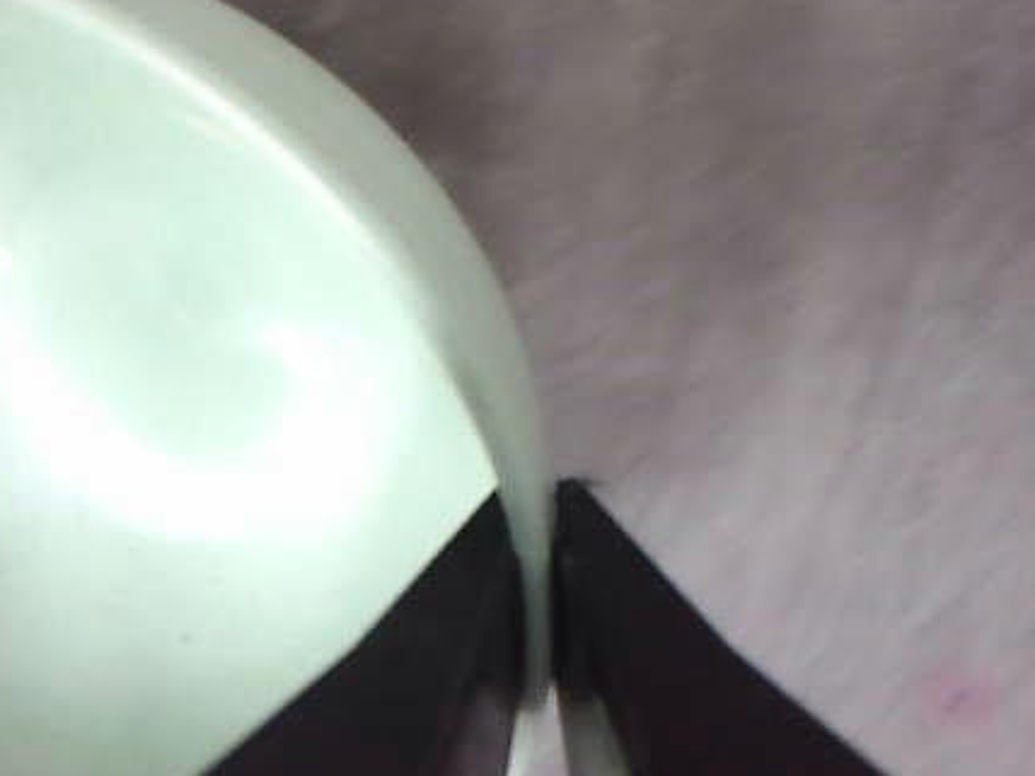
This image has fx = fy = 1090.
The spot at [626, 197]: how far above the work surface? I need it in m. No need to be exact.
0.00 m
